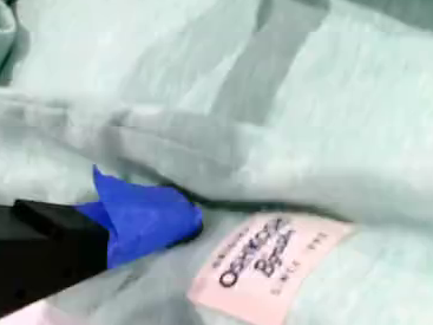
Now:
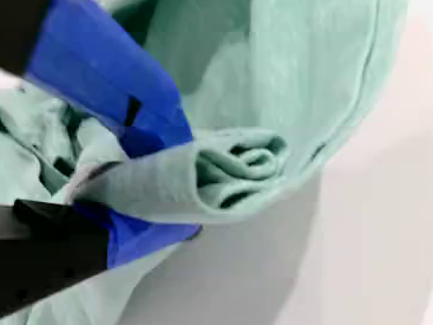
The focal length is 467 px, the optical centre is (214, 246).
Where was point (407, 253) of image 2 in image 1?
out of view
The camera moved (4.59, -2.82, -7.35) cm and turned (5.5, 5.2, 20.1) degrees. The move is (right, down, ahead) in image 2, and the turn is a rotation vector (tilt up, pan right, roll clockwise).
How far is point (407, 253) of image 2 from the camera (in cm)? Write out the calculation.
Same point in image 1: out of view, so can't triangulate
Depth by eye ≈ 14.6 cm
